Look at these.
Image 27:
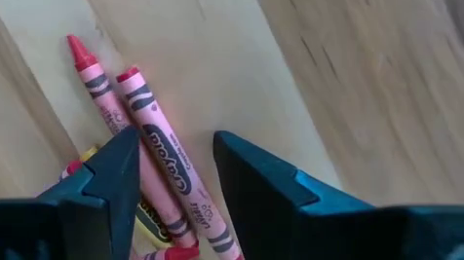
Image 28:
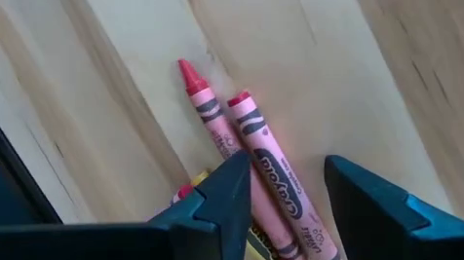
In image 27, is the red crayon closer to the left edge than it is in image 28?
yes
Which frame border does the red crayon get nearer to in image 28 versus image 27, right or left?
right
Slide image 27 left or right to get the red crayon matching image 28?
right
